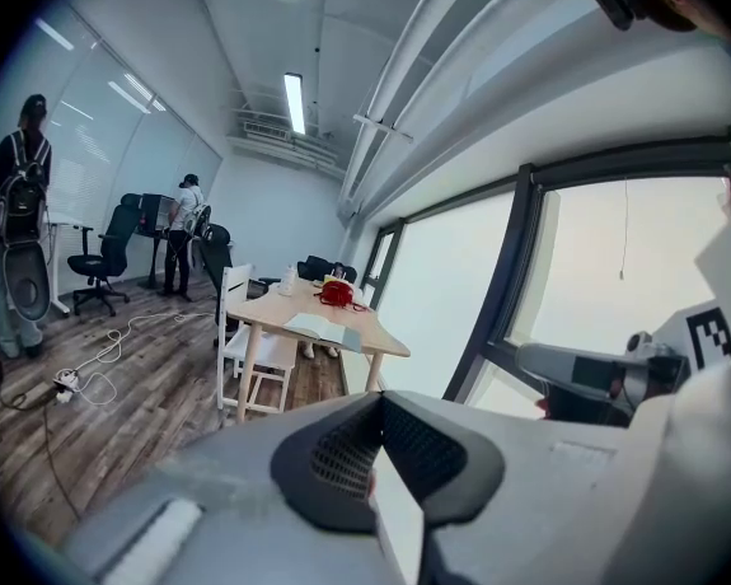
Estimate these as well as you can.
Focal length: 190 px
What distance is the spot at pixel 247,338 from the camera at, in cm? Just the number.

102.8

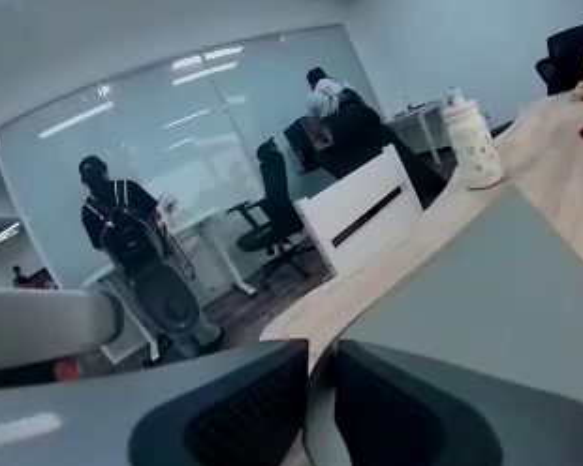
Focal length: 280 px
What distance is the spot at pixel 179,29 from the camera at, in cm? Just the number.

238.8

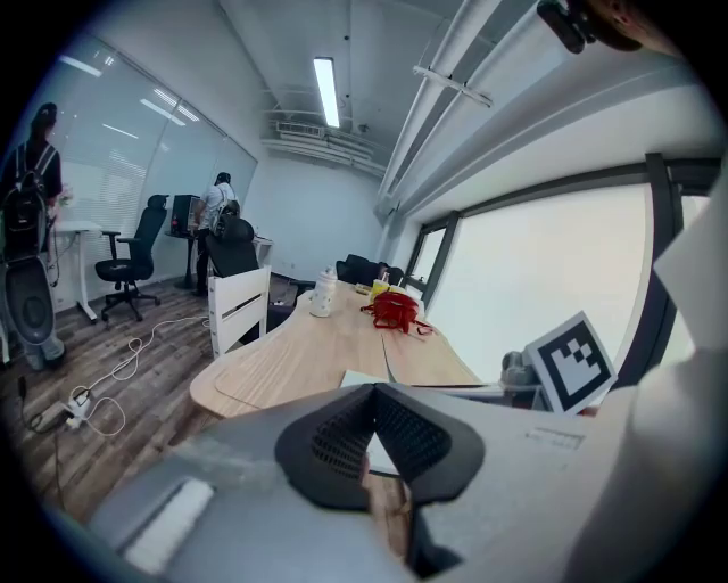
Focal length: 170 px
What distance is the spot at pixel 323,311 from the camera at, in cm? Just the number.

62.5

